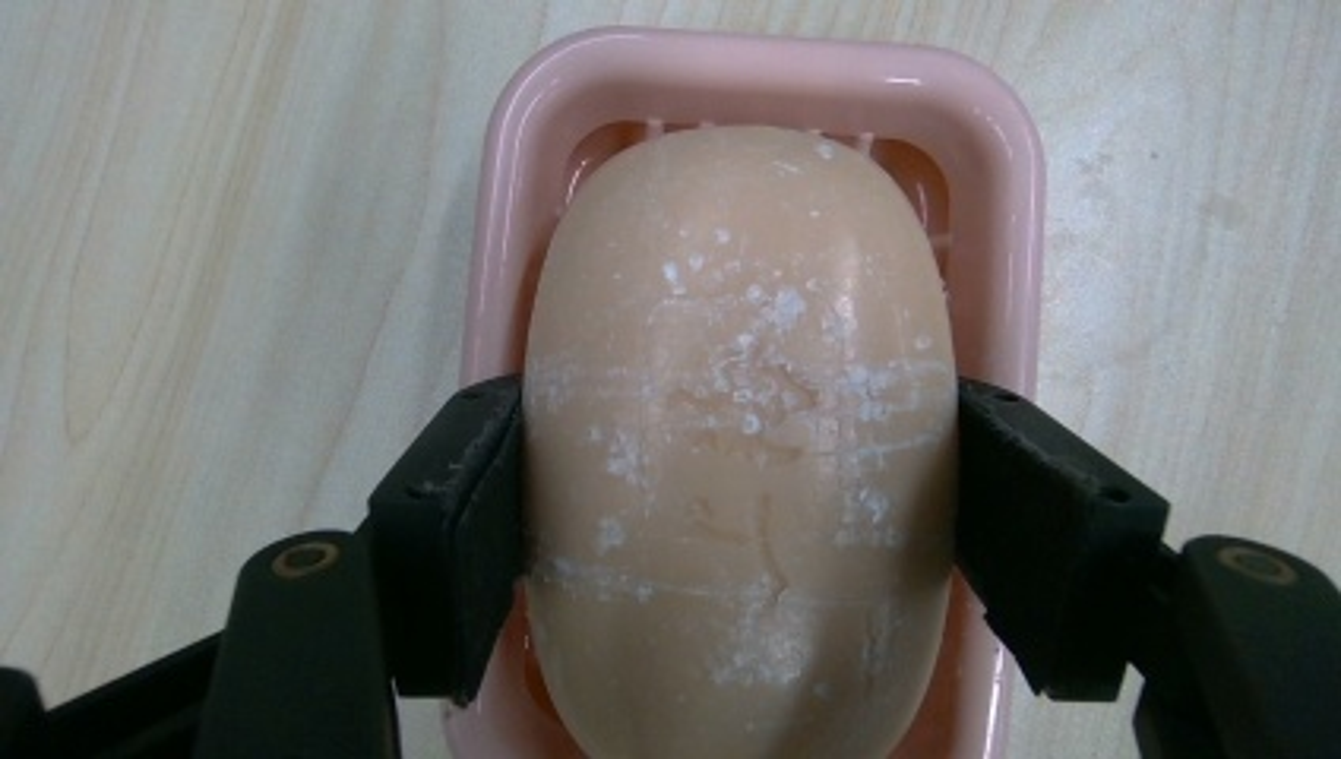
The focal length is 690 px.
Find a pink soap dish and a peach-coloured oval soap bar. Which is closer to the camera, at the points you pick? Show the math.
Pink soap dish: at (621, 86), depth ≈ 11.0 cm
Peach-coloured oval soap bar: at (741, 365), depth ≈ 7.3 cm
Comparison: 7.3 < 11.0
Closer to the camera: peach-coloured oval soap bar
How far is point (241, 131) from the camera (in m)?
0.14
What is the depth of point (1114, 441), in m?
0.13
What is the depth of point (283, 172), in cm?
13.8
